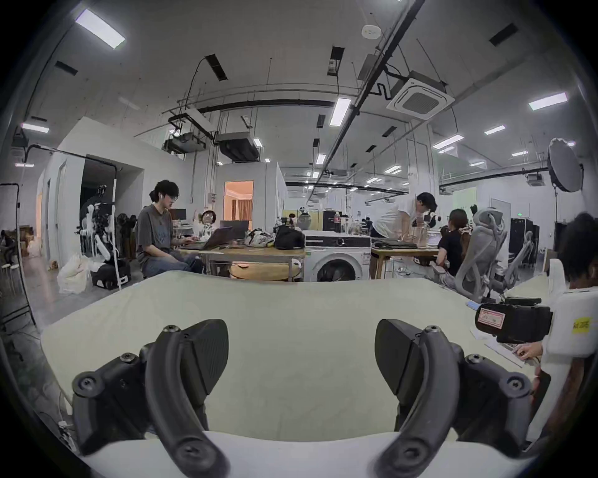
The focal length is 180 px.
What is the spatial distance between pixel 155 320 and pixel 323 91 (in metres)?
4.856

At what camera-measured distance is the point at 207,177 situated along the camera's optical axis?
544.3 cm

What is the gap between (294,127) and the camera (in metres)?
6.719

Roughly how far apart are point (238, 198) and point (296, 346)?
6556 mm

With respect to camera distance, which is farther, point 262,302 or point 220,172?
point 220,172

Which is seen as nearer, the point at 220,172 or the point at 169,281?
the point at 169,281

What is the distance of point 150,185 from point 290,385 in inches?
217.01

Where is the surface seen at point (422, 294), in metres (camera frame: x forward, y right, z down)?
(0.871, 0.745, 0.333)

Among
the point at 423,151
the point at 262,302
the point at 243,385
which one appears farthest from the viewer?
the point at 423,151

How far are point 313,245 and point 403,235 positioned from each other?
116.0 cm

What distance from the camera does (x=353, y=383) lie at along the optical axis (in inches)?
13.29

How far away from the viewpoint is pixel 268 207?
20.495ft

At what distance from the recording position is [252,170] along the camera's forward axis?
6.031m

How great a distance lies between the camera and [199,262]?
145.9cm

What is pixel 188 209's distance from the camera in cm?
531.7

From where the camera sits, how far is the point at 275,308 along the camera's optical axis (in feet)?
2.534

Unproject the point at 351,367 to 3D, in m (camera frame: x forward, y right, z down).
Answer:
(0.399, 0.145, 0.359)

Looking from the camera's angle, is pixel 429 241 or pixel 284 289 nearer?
pixel 284 289

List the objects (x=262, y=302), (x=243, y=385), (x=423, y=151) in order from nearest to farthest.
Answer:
(x=243, y=385) < (x=262, y=302) < (x=423, y=151)

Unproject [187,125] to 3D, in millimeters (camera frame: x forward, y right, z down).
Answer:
(4028, -3432, -3538)

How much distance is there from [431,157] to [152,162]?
9.322 metres

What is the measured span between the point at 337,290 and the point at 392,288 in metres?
0.373

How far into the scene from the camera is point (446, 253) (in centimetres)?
121.7
